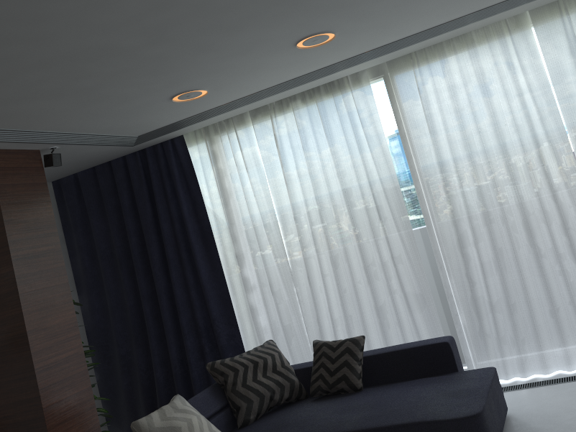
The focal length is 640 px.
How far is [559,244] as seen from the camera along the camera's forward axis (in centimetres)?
452

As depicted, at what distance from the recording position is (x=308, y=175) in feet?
17.5

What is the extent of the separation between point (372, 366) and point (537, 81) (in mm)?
2352

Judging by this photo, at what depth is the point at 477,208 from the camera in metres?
4.75

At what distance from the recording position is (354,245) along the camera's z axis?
17.2 ft

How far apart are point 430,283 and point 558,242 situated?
104 cm

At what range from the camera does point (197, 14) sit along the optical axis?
2906 mm

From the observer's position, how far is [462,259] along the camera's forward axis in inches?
187

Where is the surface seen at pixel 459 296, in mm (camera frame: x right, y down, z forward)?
(1299, 604, 4835)

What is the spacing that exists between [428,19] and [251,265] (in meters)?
2.67

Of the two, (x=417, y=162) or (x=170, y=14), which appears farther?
(x=417, y=162)

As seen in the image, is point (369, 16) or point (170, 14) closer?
point (170, 14)

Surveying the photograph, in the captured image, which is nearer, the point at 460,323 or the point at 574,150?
the point at 574,150

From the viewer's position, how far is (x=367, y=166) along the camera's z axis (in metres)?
5.04

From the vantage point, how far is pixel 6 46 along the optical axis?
2.74 metres

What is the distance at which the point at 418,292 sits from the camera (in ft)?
16.5

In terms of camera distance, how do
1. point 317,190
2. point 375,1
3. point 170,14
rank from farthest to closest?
point 317,190
point 375,1
point 170,14

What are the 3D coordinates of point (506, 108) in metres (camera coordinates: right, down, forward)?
(1.62, -0.79, 4.58)

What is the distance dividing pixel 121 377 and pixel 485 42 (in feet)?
14.3

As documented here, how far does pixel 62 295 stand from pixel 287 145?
210 cm

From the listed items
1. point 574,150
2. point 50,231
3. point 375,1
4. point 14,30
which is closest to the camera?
point 14,30

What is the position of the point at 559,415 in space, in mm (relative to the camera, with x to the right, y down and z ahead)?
(1623, 1182, 3869)

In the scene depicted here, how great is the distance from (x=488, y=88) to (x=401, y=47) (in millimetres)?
726
